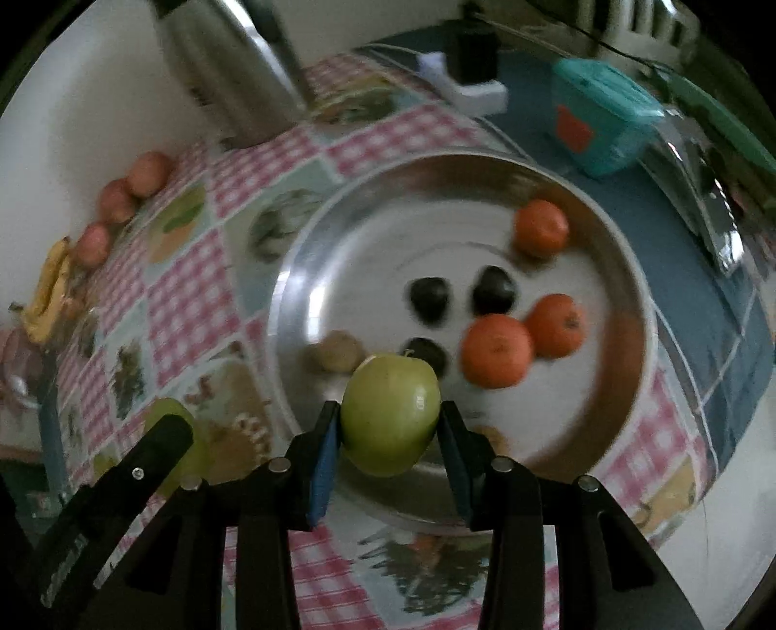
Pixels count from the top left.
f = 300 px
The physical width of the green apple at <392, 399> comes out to 3.5 centimetres.
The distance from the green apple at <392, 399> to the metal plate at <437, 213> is 14.9 centimetres.
